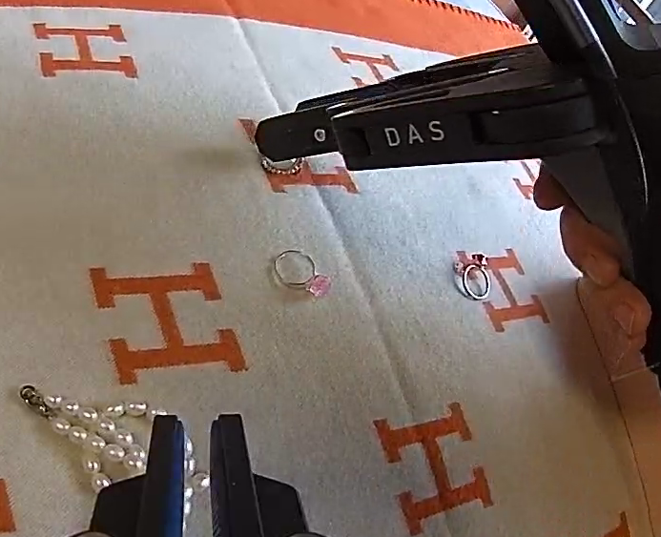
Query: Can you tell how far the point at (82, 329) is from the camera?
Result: 179 mm
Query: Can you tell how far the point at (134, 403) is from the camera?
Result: 174 mm
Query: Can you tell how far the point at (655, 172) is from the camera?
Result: 155 mm
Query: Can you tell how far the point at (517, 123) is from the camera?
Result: 152 mm
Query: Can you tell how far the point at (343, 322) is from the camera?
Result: 230 mm
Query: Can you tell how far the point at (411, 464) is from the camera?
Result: 210 mm
